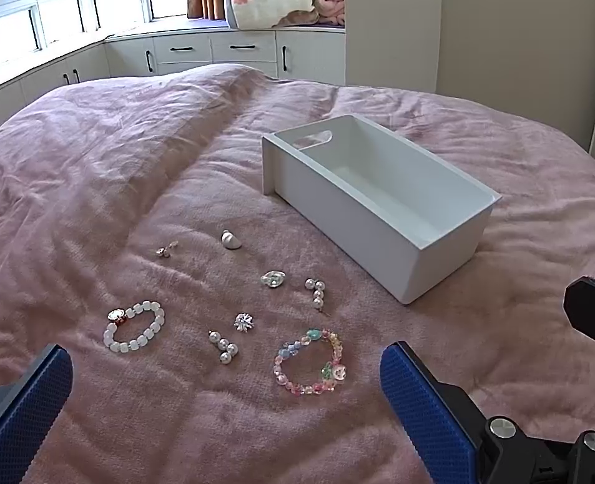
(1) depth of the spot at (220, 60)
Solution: ~186.4cm
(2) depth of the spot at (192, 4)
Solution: ~209.7cm
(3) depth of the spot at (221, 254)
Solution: ~47.5cm
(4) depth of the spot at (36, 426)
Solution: ~7.3cm
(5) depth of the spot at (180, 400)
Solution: ~33.1cm
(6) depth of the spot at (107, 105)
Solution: ~92.4cm
